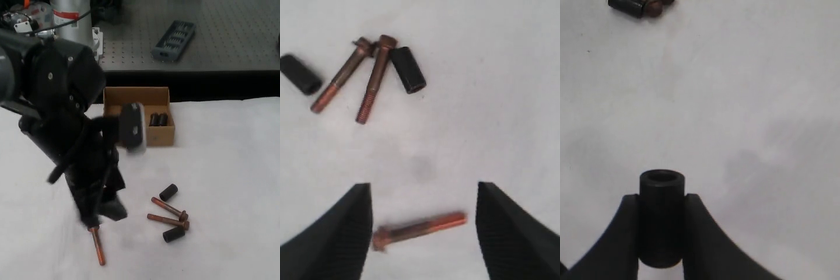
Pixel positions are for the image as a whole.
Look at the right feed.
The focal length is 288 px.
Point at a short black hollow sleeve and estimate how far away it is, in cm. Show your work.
Pixel: (661, 224)
Edge pixels: (661, 169), (661, 267)
Size in pixels = 267 - 169 = 98 px
Actual size ≈ 3.6 cm
Depth = focal length × actual size / size in pixels = 288 × 3.6 / 98 = 10.6 cm
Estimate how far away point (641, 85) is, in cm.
28.6
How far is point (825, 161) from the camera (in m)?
0.286
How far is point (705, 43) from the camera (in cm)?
29.1
